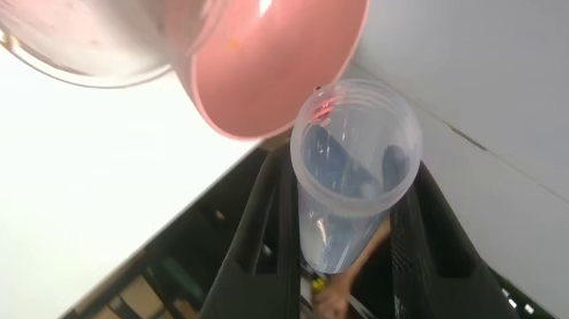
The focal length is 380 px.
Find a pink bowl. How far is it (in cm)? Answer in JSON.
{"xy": [275, 52], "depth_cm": 30.0}
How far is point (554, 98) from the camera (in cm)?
29.1
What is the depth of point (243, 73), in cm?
29.7
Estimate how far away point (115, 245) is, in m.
0.345
